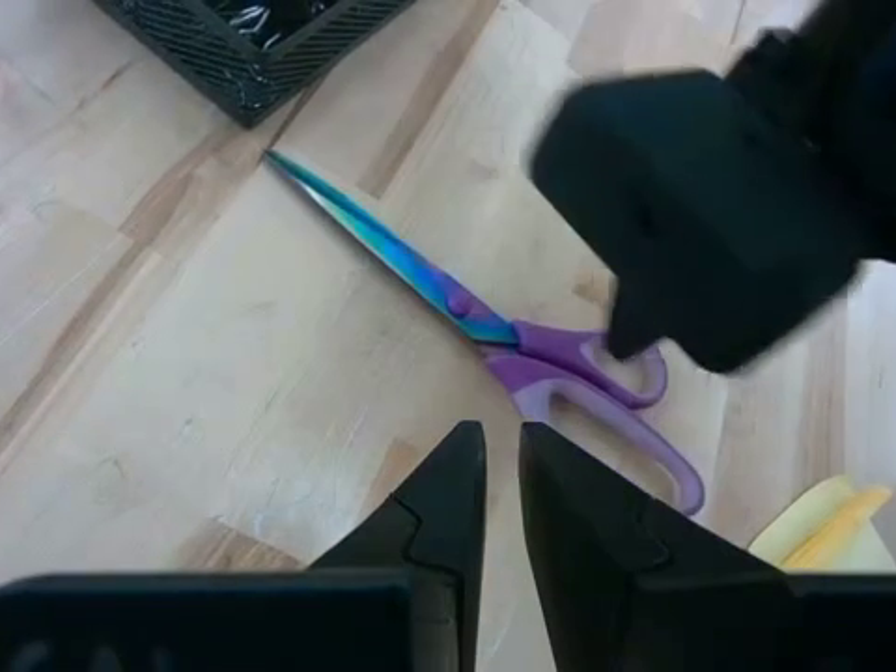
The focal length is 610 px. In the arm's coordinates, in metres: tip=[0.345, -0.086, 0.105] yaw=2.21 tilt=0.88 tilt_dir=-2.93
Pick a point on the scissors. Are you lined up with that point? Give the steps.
Scissors: at (538, 355)
Going straight down, the gripper lands at: (341, 518)
Gap right in the picture ≈ 0.070 m
Gap up in the picture ≈ 0.064 m
Picture right, in the arm's axes = (cos(yaw), sin(yaw)) = (cos(2.21), sin(2.21)) = (-0.597, 0.803)
Picture up, in the arm's axes = (-sin(yaw), cos(yaw)) = (-0.803, -0.597)
Move = gap right × picture right + gap up × picture up = 0.070 × (-0.597, 0.803) + 0.064 × (-0.803, -0.597) = (-0.093, 0.018) m
New position = tip + move = (0.345, -0.086) + (-0.093, 0.018) = (0.252, -0.068) m
Distance to move = √((-0.093)² + 0.018²) = 0.095 m
Lined up (within 0.02 m)? 0.095 ≥ 0.02, so no
